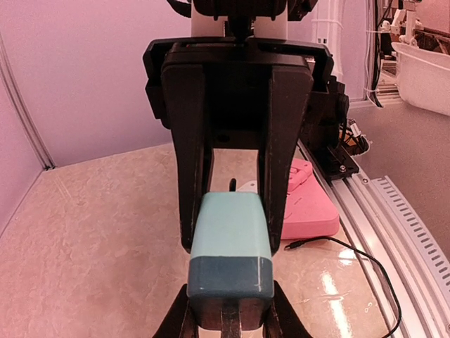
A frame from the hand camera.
hmm, the pink charger... left of my hand or right? Reply in plain English.
Hmm, right.
Report the distance the pink charger lies ahead of the fingertips along the gripper's heading. [cm] Reply in plain English.
That'd be 17.9 centimetres.
